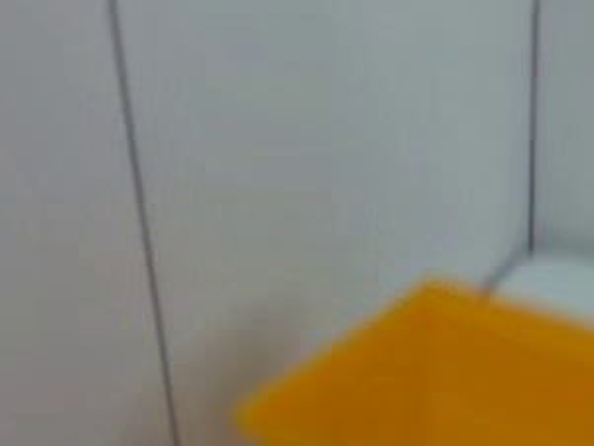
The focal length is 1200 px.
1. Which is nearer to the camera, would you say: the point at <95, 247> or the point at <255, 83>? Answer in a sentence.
Of the point at <95, 247> and the point at <255, 83>, the shallower in depth is the point at <95, 247>.
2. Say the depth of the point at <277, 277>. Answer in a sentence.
Along the camera's viewing axis, the point at <277, 277> is 60.6cm out.
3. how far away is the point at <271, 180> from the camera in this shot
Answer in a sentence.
By my estimate, the point at <271, 180> is 58.8cm from the camera.
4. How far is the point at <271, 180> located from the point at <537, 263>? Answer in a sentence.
The estimated distance from the point at <537, 263> to the point at <271, 180> is 33.5cm.
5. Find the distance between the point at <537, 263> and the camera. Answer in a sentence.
The z-distance from the camera to the point at <537, 263> is 86.5cm.
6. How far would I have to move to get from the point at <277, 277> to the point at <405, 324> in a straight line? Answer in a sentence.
distance from the point at <277, 277> to the point at <405, 324> is roughly 7.7cm
